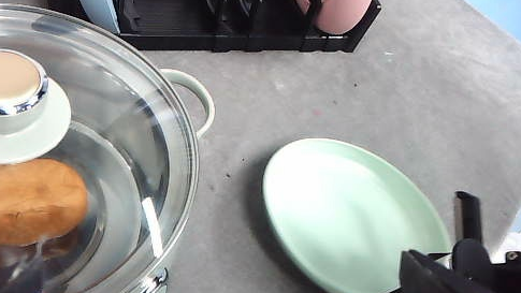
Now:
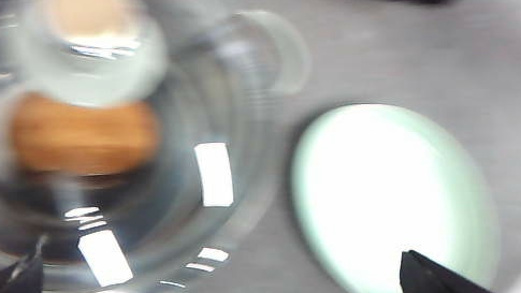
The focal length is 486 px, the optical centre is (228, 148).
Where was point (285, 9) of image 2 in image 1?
[207, 74]
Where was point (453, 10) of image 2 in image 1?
[361, 51]
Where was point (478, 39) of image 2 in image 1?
[389, 72]
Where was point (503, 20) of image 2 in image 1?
[408, 53]
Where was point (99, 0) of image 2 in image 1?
[2, 68]
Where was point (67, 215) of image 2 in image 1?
hidden
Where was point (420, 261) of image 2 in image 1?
on the gripper
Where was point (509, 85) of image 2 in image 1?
[426, 106]
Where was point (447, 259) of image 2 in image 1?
hidden
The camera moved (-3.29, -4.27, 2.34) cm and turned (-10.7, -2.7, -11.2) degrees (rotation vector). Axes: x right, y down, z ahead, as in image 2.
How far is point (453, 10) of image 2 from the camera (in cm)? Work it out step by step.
Match in image 1: (361, 51)
Lens distortion: small
With the camera's turn undone = (361, 51) rotated by (10.7, 2.7, 11.2) degrees = (420, -17)
Shift in x = 420 − 453 = -33 px
Pixels from centre = 420 − 228 = 192 px
Depth = (focal length × move right − pixels from centre × move ahead) ÷ shift = (486 × (-3.29) − 192 × 2.34) ÷ (-33) = (-1598.94 − 449.28) ÷ (-33) = -2048.22 ÷ (-33) = 62.1 cm
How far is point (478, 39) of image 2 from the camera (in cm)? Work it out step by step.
Match in image 1: (389, 72)
Lens distortion: small
With the camera's turn undone = (389, 72) rotated by (10.7, 2.7, 11.2) degrees = (444, 11)
Shift in x = 444 − 478 = -34 px
Pixels from centre = 444 − 228 = 216 px
Depth = (focal length × move right − pixels from centre × move ahead) ÷ shift = (486 × (-3.29) − 216 × 2.34) ÷ (-34) = (-1598.94 − 505.44) ÷ (-34) = -2104.38 ÷ (-34) = 61.9 cm
